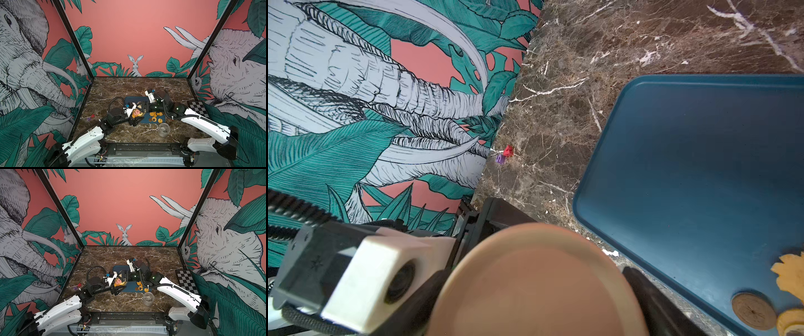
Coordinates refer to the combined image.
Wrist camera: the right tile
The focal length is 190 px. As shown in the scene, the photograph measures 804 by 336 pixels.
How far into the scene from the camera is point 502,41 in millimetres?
614

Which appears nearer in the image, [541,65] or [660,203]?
[660,203]

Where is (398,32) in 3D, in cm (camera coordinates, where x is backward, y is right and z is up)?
(-45.1, -32.5, 31.5)

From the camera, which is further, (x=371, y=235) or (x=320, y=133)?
(x=320, y=133)

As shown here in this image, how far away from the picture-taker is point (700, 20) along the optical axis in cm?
30.2

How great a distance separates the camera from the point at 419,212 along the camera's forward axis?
1.988ft

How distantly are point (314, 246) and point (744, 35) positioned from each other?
18.86 inches

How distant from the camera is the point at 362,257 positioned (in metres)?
0.080

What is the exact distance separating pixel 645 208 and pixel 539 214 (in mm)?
216

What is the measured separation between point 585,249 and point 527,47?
74.6 cm

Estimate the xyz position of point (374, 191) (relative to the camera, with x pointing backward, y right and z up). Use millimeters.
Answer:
(-512, -436, -46)

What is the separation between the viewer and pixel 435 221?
64.7 centimetres

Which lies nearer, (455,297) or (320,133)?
(455,297)

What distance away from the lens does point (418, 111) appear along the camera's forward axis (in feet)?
1.715

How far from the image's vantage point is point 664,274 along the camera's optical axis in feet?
0.853

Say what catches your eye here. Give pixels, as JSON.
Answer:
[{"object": "lid", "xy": [538, 276]}]

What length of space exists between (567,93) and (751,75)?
30.1cm

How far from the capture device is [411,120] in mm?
519
